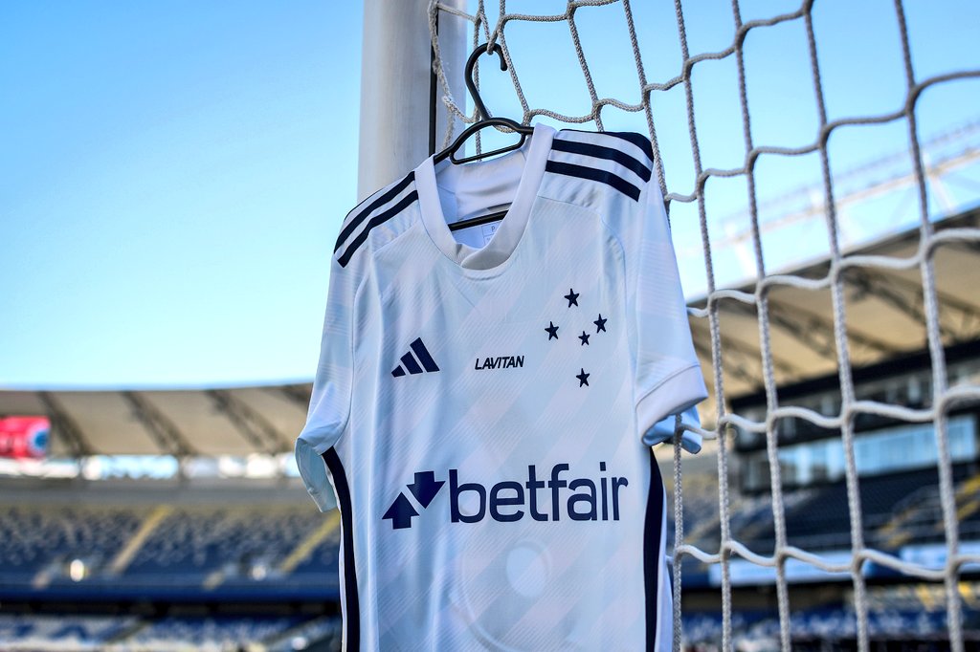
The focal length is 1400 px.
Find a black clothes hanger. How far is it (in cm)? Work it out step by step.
Pixel: (478, 127)
Endpoints: (474, 226), (485, 43)
Apparent span = sqrt((485 - 474)**2 + (226 - 43)**2) = 183 px
Real span ~ 24.0 cm
Depth = focal length * real span / apparent span = 1400 * 24.0 / 183 = 183.6 cm
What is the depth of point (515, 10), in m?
1.967
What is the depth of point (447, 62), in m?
2.047
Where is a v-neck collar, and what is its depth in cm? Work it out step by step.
Pixel: (507, 223)
Endpoints: (437, 247), (553, 137)
Apparent span = sqrt((553 - 437)**2 + (247 - 137)**2) = 160 px
Real span ~ 19.6 cm
Depth = focal length * real span / apparent span = 1400 * 19.6 / 160 = 171.5 cm
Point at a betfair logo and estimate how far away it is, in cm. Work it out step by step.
Pixel: (515, 497)
Endpoints: (391, 503), (628, 486)
Apparent span = sqrt((628 - 391)**2 + (503 - 486)**2) = 238 px
Real span ~ 28.0 cm
Depth = focal length * real span / apparent span = 1400 * 28.0 / 238 = 164.7 cm
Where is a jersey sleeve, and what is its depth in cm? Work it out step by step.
Pixel: (659, 320)
Endpoints: (652, 175), (671, 434)
Apparent span = sqrt((671 - 652)**2 + (434 - 175)**2) = 260 px
Real span ~ 29.1 cm
Depth = focal length * real span / apparent span = 1400 * 29.1 / 260 = 156.7 cm
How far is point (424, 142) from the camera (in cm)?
201.0
